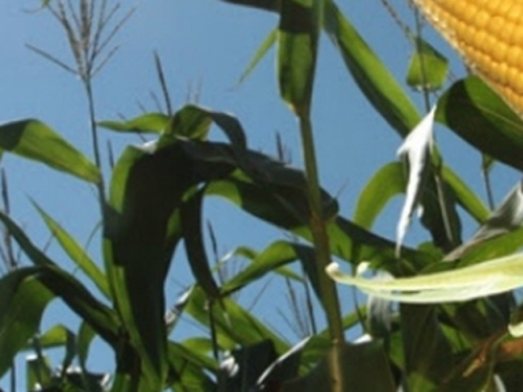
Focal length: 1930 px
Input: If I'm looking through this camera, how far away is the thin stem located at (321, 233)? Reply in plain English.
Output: Close to 2.89 m.
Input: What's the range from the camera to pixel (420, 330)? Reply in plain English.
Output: The depth is 2.80 m.
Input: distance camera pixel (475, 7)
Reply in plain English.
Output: It's about 2.01 m away.
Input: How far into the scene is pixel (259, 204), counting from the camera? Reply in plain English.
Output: Its depth is about 3.17 m.
